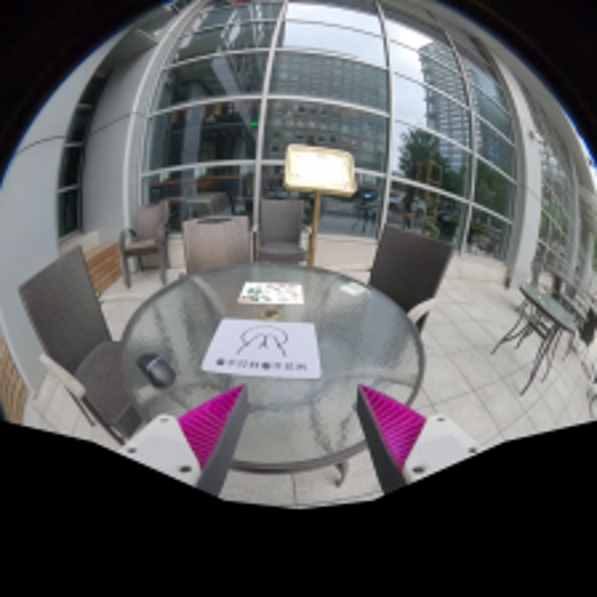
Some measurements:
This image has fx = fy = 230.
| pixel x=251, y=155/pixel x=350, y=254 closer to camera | pixel x=251, y=155 |
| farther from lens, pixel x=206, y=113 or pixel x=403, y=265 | pixel x=206, y=113 |
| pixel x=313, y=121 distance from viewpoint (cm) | 246 |
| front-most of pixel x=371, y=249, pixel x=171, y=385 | pixel x=171, y=385 |
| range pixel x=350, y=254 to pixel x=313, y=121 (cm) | 201 |
